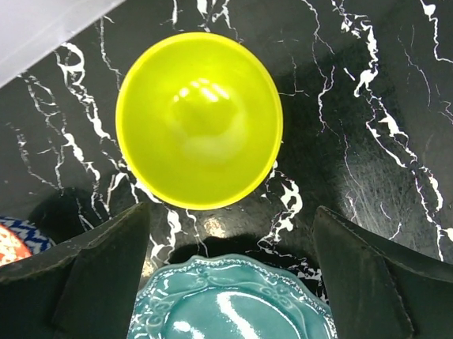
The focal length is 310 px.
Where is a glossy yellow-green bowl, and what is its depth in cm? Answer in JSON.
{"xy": [200, 110], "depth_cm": 24.2}
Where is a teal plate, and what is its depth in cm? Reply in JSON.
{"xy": [228, 307], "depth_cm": 27.3}
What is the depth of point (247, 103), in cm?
22.7
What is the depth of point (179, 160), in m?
0.24
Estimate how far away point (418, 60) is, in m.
0.21
